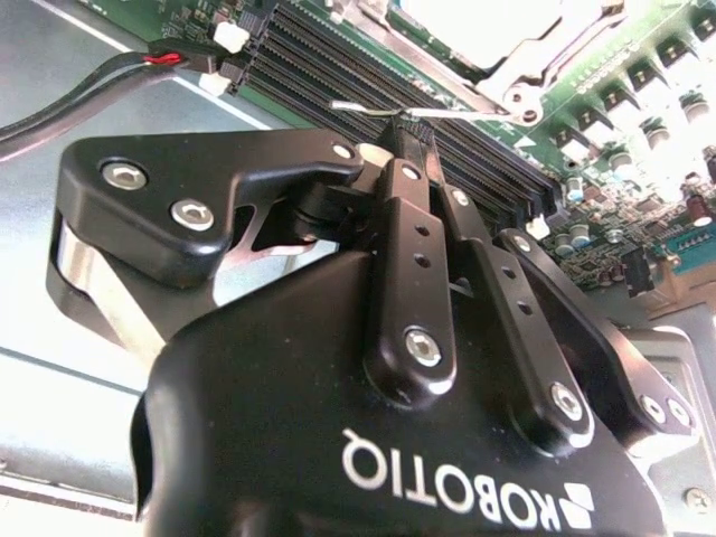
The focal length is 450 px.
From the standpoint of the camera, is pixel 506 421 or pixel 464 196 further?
pixel 464 196

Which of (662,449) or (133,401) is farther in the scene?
(133,401)

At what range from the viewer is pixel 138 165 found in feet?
0.24

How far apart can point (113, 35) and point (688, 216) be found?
24.8 centimetres

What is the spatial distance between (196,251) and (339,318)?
0.93 inches

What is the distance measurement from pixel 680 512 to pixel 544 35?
172 mm

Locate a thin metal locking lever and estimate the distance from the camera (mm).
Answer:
(364, 109), 172 mm

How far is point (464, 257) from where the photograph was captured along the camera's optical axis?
96mm

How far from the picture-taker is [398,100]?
0.17 m

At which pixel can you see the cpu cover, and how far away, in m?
(554, 62), 0.146 m

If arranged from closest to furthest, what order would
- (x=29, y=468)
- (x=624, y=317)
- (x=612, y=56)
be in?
(x=29, y=468) < (x=612, y=56) < (x=624, y=317)

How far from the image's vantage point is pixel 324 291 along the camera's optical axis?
0.07 meters

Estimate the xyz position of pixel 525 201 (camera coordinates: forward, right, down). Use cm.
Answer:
(19.7, 7.5, -2.9)

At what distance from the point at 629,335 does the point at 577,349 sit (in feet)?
0.44

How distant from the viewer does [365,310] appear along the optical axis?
0.07 m

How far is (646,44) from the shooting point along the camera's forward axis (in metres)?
0.14

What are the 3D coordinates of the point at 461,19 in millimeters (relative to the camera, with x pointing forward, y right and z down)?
(136, 32, -76)

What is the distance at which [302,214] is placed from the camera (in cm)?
10.3

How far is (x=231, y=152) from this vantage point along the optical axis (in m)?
0.09
